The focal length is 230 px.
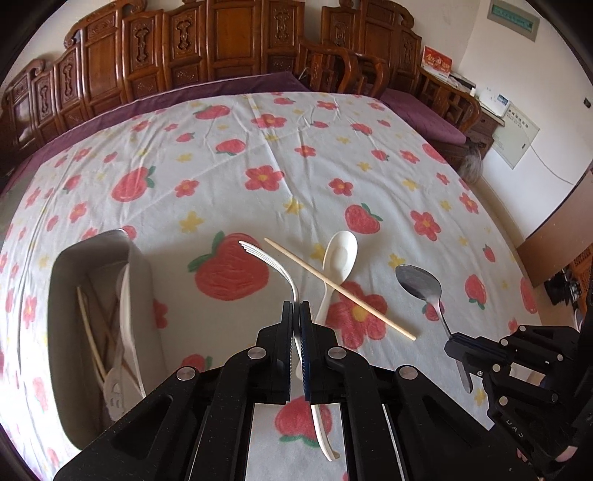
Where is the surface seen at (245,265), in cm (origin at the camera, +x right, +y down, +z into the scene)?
(-5.2, 1.4, 23.2)

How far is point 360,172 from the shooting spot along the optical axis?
33.6 cm

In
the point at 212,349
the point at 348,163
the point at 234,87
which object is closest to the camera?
the point at 212,349

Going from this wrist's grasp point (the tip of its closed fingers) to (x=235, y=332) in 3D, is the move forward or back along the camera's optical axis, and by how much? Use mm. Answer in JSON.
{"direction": "forward", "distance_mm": 65}

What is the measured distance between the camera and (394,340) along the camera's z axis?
0.206 metres

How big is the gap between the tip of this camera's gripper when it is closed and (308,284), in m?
0.100

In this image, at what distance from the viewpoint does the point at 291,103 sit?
457 millimetres

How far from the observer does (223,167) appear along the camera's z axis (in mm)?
308

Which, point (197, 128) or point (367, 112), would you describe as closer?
point (197, 128)

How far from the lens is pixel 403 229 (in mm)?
285

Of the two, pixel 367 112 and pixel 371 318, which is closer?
pixel 371 318

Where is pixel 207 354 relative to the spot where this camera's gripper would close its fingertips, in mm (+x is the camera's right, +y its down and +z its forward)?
(-80, 58, 50)

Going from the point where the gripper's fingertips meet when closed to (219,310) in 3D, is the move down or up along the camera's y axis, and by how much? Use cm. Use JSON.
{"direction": "down", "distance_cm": 2.2}

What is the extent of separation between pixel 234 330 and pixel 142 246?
15.2cm

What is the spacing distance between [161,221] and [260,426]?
25.2 cm

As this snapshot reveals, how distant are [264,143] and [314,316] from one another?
0.288 m

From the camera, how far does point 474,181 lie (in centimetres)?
131.1

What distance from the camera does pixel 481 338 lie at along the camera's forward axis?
0.125 meters

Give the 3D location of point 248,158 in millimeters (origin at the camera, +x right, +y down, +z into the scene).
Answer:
(-74, -144, 324)

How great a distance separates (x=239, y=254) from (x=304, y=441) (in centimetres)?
19.8

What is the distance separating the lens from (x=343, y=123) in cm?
42.7

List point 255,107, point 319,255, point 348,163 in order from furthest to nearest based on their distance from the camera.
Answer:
point 255,107
point 348,163
point 319,255

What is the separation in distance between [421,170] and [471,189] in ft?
4.814

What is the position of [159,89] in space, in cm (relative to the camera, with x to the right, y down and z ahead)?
(-68.0, -80.9, 76.3)

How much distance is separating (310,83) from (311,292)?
98.4 cm

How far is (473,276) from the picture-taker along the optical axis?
26.0 cm
